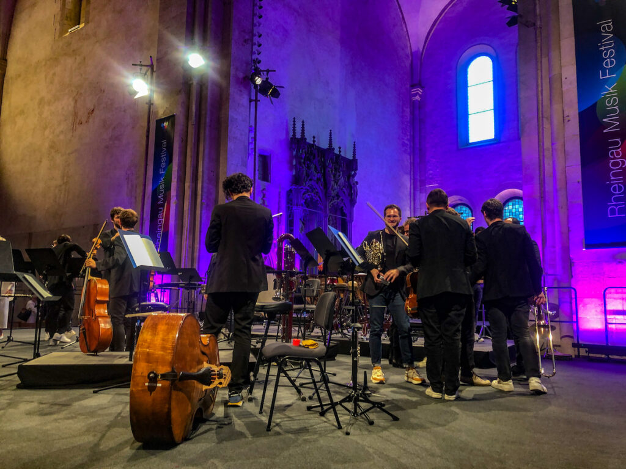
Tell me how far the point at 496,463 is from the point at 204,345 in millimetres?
1946

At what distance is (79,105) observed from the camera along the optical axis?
47.1 feet

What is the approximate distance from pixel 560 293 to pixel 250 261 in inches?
213

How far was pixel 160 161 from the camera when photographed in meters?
11.3

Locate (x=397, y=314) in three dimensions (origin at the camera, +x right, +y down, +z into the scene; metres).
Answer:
(0.89, 0.84, 4.84)

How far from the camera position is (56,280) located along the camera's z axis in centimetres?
729

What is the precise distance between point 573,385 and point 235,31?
1007cm

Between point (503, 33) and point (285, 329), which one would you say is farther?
point (503, 33)

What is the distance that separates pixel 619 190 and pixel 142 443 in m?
6.98

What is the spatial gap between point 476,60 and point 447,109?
2.11 metres

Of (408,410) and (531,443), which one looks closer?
(531,443)

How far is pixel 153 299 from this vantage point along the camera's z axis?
11.0 m

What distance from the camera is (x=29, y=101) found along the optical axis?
52.3 ft

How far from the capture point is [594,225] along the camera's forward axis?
22.5ft

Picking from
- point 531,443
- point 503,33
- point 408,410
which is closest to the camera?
point 531,443

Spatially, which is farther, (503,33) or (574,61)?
(503,33)

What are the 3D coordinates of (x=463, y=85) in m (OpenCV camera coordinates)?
(5.92, -5.87, 18.08)

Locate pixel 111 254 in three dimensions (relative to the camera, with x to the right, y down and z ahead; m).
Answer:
(-2.31, 0.23, 5.24)

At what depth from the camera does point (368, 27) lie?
56.0 feet

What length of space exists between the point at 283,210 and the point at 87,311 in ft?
26.0

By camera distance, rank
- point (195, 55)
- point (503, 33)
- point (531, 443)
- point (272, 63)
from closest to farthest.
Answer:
point (531, 443) → point (195, 55) → point (272, 63) → point (503, 33)

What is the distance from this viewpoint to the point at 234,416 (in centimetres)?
346

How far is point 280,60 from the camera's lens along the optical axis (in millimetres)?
13094
